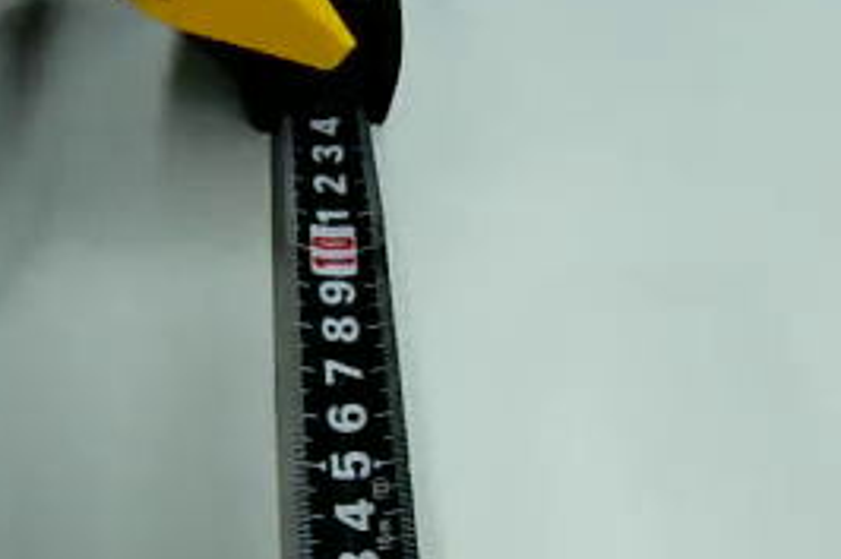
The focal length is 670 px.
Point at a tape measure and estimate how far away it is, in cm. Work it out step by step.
Pixel: (352, 551)
Opposite edges: (282, 427), (402, 415)
Size in pixels = sqrt((402 - 282)^2 + (427 - 415)^2) = 121 px
Actual size: about 2.3 cm
Depth = focal length * actual size / size in pixels = 670 * 2.3 / 121 = 12.7 cm
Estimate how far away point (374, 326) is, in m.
0.133
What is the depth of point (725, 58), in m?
0.188
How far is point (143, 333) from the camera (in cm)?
15.9
